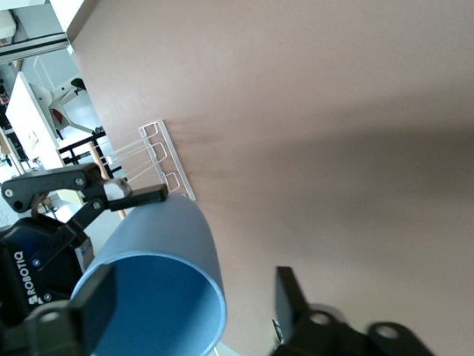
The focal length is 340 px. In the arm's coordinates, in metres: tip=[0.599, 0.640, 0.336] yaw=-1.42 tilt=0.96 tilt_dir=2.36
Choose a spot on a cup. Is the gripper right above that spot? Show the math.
Cup: pixel (168, 321)
Spot straight below the gripper: (207, 271)
Offset right in the picture ≈ -0.027 m
Offset up in the picture ≈ -0.069 m
Picture right, in the arm's axes = (cos(yaw), sin(yaw)) = (cos(-1.42), sin(-1.42)) = (0.150, -0.989)
Picture up, in the arm's axes = (-sin(yaw), cos(yaw)) = (0.989, 0.150)
Move = offset right · picture right + offset up · picture up = -0.027 · (0.150, -0.989) + (-0.069) · (0.989, 0.150) = (-0.072, 0.016) m
Goal = tip + move = (0.599, 0.640) + (-0.072, 0.016) = (0.527, 0.656) m
Length of the move = √((-0.072)² + 0.016²) = 0.074 m
Lined up (within 0.02 m)? 0.074 ≥ 0.02, so no
